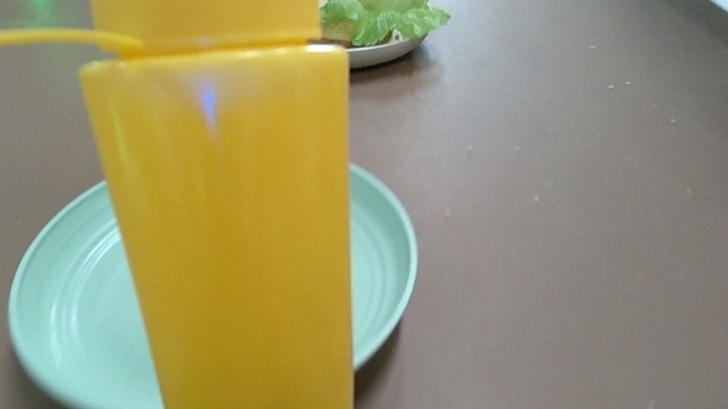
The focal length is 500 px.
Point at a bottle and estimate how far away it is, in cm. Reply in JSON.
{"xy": [218, 120], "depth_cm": 6.7}
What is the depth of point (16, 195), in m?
0.340
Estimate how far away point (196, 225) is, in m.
0.072
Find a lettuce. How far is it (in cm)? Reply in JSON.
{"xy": [387, 1], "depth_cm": 48.7}
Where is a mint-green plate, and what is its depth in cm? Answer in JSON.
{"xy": [78, 334], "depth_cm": 23.6}
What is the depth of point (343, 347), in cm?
9.2
